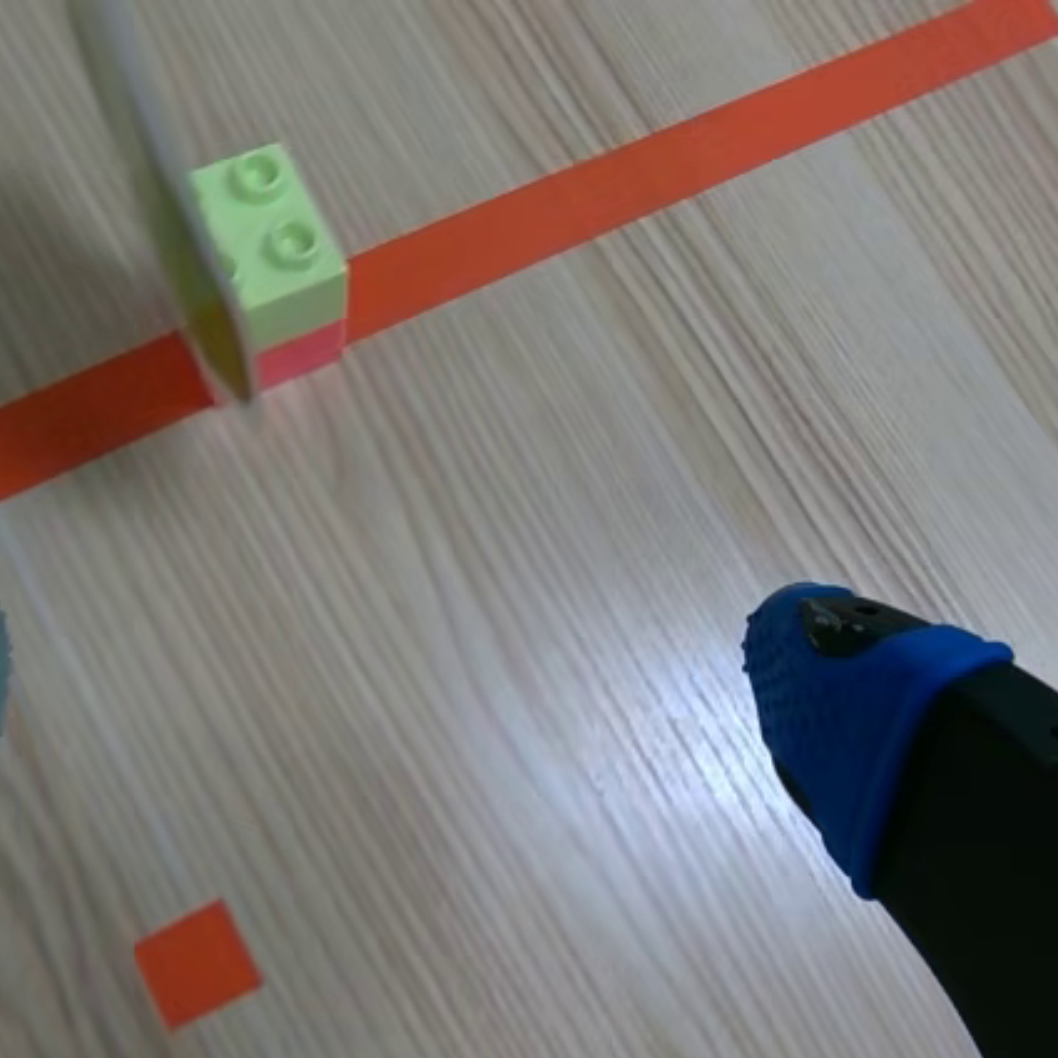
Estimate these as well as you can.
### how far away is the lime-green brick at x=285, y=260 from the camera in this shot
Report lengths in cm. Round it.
18 cm

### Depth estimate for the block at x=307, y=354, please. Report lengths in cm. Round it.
22 cm

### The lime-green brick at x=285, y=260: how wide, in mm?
20 mm

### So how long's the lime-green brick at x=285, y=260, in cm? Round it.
4 cm

